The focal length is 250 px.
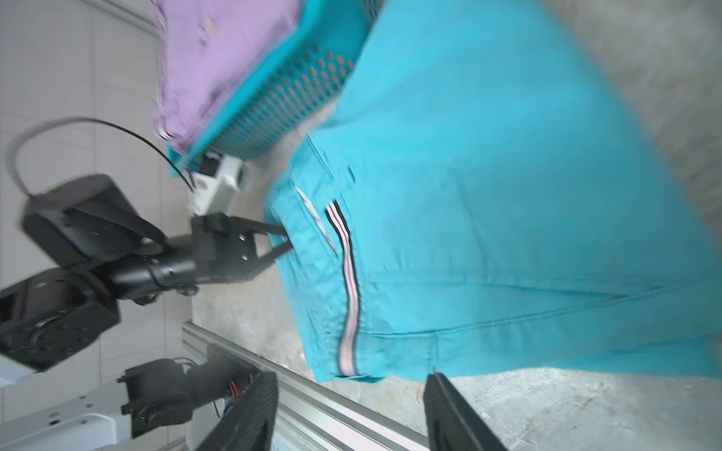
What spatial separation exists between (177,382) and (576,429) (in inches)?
18.86

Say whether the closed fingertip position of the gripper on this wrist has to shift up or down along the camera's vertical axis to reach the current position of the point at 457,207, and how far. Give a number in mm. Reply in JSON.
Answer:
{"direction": "up", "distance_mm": 66}

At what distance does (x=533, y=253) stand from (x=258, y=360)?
405 mm

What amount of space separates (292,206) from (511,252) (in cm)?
22.4

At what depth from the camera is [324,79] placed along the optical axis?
248 millimetres

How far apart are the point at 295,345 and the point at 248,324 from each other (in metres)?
0.14

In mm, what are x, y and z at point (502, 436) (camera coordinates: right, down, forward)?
(103, 133, 175)

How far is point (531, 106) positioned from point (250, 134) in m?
0.30

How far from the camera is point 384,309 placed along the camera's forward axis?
20.7cm

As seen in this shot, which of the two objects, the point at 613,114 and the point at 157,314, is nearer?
the point at 613,114

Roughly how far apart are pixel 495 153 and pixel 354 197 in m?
0.11

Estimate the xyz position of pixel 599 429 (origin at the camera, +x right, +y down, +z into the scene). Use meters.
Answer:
(0.139, 0.104, 0.142)

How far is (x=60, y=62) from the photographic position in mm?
572

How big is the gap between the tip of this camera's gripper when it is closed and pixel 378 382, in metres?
0.17

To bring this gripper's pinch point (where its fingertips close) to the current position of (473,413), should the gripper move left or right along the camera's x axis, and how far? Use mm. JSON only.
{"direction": "right", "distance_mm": 33}

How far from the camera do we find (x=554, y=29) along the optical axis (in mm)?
143

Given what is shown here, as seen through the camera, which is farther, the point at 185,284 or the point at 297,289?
the point at 297,289

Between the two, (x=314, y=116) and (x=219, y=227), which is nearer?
(x=219, y=227)

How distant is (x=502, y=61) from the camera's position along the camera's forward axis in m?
0.15

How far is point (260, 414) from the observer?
0.259ft

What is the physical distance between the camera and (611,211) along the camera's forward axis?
0.419 feet

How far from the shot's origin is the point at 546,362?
0.15 meters

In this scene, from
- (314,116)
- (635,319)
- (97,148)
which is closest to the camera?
(635,319)

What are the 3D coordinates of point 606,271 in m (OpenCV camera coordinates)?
(0.130, 0.019, 0.129)

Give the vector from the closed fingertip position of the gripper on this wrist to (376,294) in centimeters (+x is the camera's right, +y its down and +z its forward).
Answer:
(1.8, -0.1, 11.7)

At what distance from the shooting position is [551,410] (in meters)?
0.16

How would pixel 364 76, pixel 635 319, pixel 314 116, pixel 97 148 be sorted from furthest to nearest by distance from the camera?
pixel 97 148 → pixel 314 116 → pixel 364 76 → pixel 635 319
